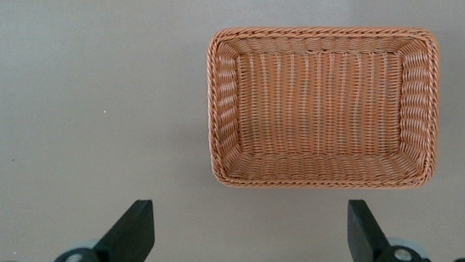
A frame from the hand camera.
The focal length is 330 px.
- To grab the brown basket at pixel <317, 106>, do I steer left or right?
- right
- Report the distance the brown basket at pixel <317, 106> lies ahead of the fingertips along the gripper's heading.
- 0.384 m
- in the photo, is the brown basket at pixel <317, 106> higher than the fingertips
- yes
